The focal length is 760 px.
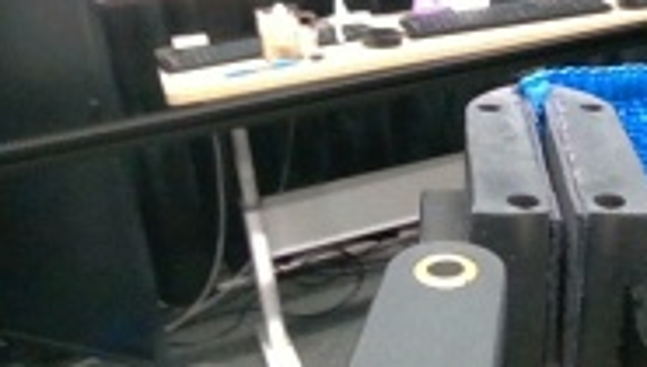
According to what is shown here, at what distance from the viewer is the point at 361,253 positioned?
225.7 centimetres

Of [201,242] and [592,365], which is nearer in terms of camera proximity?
[592,365]

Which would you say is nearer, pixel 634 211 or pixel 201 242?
pixel 634 211

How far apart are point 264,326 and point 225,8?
0.802m

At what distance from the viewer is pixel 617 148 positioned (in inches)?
3.55

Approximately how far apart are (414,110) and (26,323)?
1.096 metres

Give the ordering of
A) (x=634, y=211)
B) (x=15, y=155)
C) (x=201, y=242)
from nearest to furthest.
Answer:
(x=634, y=211), (x=15, y=155), (x=201, y=242)

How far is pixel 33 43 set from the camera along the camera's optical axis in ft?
5.177

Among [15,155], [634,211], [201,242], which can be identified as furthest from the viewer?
[201,242]

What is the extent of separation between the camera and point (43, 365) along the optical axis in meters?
2.015

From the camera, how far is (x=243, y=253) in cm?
213.5

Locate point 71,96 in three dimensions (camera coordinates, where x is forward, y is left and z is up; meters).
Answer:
(1.560, 0.475, 0.173)

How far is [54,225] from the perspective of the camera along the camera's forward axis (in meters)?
1.720

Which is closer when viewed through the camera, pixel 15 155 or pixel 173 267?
pixel 15 155

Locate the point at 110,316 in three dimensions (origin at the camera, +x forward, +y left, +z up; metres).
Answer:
(1.718, 0.431, -0.271)

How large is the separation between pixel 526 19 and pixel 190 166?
3.228 feet

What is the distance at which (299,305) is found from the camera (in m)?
2.060

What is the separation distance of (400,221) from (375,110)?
0.414 metres

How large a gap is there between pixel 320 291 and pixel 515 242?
6.703 feet

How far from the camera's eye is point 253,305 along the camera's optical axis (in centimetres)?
211.5

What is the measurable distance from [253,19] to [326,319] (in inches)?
30.70

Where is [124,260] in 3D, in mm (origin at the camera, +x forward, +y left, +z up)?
(1631, 386, -148)

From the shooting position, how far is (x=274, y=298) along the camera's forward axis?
1.777m
